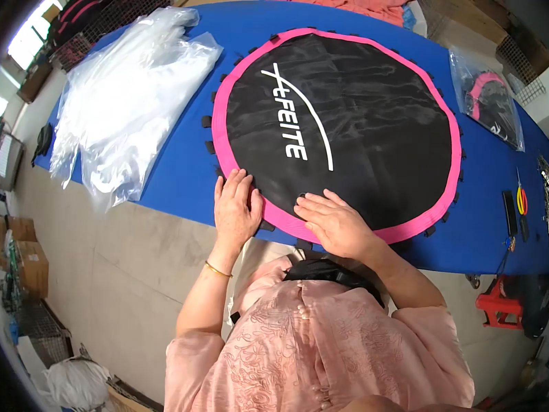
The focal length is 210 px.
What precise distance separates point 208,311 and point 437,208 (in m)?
0.58

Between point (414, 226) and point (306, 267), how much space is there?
10.80 inches

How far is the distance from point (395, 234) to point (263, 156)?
34.6 cm

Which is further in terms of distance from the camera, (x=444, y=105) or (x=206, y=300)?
(x=444, y=105)

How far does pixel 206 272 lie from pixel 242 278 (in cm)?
19.5

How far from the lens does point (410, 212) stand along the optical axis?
1.379 feet

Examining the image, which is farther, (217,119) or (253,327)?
(217,119)

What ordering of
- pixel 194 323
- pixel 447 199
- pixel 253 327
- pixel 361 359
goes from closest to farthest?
pixel 361 359
pixel 253 327
pixel 194 323
pixel 447 199

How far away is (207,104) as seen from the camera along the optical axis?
0.50 metres

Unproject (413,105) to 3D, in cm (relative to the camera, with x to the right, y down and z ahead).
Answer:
(39.2, -29.0, 45.9)

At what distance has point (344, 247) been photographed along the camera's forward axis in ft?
1.17

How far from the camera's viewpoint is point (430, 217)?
0.41m

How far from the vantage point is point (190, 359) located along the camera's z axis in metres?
0.25

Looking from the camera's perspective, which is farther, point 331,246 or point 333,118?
point 333,118

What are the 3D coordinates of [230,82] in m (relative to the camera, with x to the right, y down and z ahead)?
(-0.129, -0.342, 0.511)

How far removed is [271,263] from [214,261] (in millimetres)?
197

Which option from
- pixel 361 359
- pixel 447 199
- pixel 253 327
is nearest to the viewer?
pixel 361 359

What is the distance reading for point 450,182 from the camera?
42.7cm

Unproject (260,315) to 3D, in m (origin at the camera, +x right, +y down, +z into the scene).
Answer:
(-0.021, 0.145, 0.254)

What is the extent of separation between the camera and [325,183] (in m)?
0.45

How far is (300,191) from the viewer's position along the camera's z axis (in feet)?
1.49

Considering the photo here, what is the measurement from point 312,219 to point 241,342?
0.859ft

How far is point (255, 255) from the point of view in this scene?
56.2 centimetres
